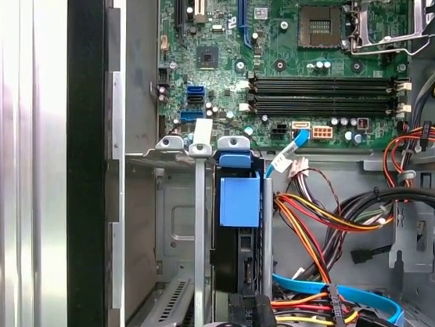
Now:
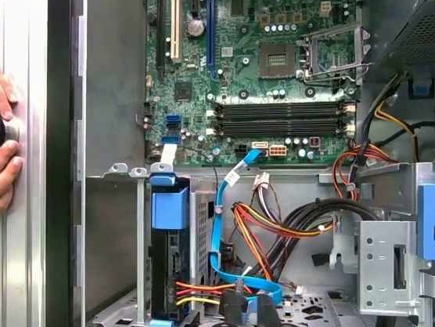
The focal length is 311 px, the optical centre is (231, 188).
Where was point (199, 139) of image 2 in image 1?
[228, 116]
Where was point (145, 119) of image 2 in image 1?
[161, 89]
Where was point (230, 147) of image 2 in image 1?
[264, 127]
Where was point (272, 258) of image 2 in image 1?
[327, 257]
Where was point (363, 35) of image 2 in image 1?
[426, 2]
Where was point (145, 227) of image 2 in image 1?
[206, 224]
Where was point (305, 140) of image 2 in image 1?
[353, 121]
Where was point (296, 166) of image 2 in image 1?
[335, 151]
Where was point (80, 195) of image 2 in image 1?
[117, 178]
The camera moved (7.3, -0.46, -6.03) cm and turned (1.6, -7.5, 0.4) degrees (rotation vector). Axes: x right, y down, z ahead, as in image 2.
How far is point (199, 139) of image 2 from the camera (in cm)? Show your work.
In image 1: (228, 116)
Lens distortion: small
With the camera's turn undone = (228, 116) rotated by (-1.6, 7.5, -0.4) degrees = (268, 125)
Shift in x = 268 − 199 = 69 px
Pixels from centre = 268 − 231 = 37 px
Depth = (focal length × move right − pixels from centre × move ahead) / shift = (311 × 7.3 − 37 × (-6.03)) / 69 = (2270.3 − (-223.11)) / 69 = 2493.41 / 69 = 36.1 cm
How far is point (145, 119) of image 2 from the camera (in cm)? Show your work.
In image 1: (161, 89)
Lens distortion: small
With the camera's turn undone = (161, 89) rotated by (-1.6, 7.5, -0.4) degrees = (203, 101)
Shift in x = 203 − 145 = 58 px
Pixels from centre = 203 − 231 = -28 px
Depth = (focal length × move right − pixels from centre × move ahead) / shift = (311 × 7.3 − (-28) × (-6.03)) / 58 = (2270.3 − 168.84) / 58 = 2101.46 / 58 = 36.2 cm
